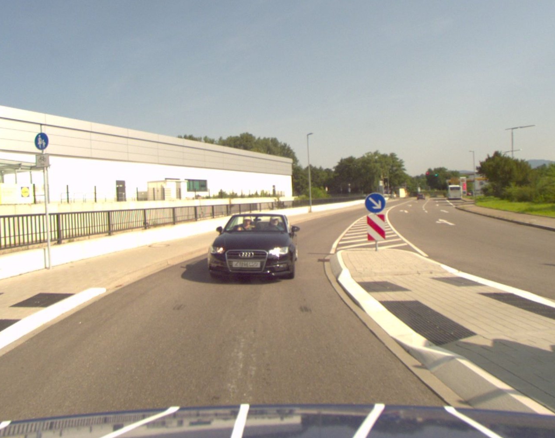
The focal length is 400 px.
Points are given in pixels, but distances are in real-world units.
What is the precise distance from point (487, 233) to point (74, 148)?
28752mm

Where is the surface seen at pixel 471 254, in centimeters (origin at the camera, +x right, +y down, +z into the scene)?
(605, 112, 1336)

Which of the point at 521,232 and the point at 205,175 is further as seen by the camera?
the point at 205,175

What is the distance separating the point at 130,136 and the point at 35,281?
99.3ft

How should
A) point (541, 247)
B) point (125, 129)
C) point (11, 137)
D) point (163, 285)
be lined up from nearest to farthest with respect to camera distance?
1. point (163, 285)
2. point (541, 247)
3. point (11, 137)
4. point (125, 129)

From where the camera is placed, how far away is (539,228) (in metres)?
21.1

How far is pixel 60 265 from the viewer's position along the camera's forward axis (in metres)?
9.50

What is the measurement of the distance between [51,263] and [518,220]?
85.2 ft

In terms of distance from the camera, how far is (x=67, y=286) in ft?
25.2

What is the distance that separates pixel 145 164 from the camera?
37.8 metres

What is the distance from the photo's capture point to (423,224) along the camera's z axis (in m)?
26.4

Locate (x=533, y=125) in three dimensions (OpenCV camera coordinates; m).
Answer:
(35.17, -13.14, 58.46)

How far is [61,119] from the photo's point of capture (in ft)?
95.2

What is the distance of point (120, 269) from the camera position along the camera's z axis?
9577mm

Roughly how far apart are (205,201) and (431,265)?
101ft

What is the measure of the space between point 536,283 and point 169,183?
3156 centimetres

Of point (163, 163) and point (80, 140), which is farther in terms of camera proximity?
point (163, 163)

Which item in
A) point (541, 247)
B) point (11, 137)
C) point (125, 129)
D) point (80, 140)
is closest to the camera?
point (541, 247)

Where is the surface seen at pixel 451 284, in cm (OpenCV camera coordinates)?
(353, 134, 869)

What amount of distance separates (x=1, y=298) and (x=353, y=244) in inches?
492

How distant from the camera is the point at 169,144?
134ft

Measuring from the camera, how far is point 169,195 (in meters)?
34.2

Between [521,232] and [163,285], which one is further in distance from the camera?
[521,232]
